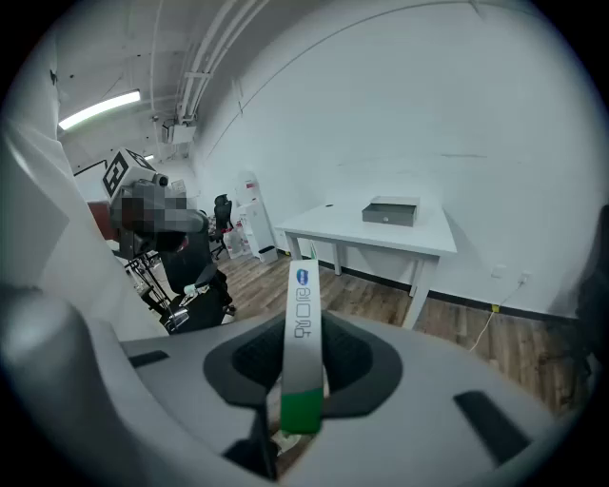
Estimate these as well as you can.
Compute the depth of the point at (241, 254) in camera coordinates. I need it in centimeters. ~242.2 centimeters
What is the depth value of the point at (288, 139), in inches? ~47.2 inches
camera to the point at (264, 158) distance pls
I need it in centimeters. ~153.3 centimeters
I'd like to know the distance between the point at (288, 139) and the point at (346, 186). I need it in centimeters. ~74.7 centimeters
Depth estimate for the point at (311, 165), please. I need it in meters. ~1.173 meters
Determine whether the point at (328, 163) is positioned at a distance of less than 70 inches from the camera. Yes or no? Yes
